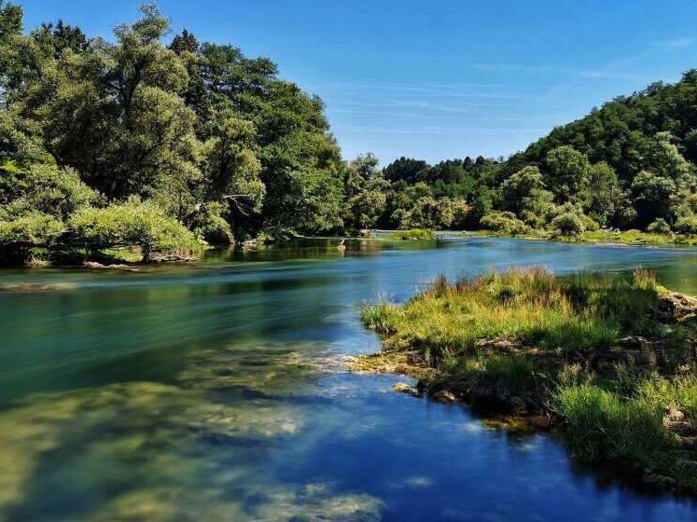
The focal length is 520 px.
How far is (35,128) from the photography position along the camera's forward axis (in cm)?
4085

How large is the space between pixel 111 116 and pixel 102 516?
40539 millimetres

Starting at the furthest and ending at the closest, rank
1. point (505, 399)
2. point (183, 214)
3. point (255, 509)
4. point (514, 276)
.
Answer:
point (183, 214) → point (514, 276) → point (505, 399) → point (255, 509)

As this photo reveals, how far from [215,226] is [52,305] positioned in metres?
31.5

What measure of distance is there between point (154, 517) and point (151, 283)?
23.8m

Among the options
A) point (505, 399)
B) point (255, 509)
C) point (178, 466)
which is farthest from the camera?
point (505, 399)

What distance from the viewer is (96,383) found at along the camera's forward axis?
1168cm

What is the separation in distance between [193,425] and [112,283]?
21.5 m

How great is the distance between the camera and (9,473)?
734 centimetres

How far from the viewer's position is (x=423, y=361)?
1206 centimetres

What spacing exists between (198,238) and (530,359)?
4358 cm

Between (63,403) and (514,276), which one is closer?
(63,403)

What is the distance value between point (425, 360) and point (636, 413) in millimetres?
5454

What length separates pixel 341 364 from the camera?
12310mm

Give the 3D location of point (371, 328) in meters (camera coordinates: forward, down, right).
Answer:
(16.68, 2.17, 0.77)

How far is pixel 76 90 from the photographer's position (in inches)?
1532

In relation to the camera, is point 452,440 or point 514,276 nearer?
point 452,440

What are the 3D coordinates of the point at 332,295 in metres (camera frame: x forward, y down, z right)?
(24.45, 1.63, -0.69)

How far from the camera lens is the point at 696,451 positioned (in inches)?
253

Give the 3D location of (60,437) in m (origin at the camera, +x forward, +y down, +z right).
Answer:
(8.59, 2.77, -4.49)

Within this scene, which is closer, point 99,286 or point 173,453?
point 173,453

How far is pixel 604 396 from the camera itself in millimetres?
7574

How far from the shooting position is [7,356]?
1415 cm
